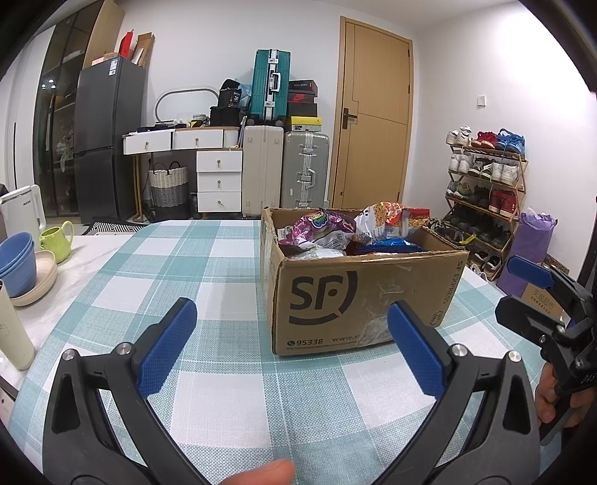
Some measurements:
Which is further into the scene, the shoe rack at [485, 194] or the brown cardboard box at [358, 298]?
the shoe rack

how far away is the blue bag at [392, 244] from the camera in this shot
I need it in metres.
0.28 m

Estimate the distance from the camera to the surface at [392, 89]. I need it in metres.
2.47 m

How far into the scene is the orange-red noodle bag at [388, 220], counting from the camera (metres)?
0.29 m

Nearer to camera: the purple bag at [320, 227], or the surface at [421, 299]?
the surface at [421, 299]

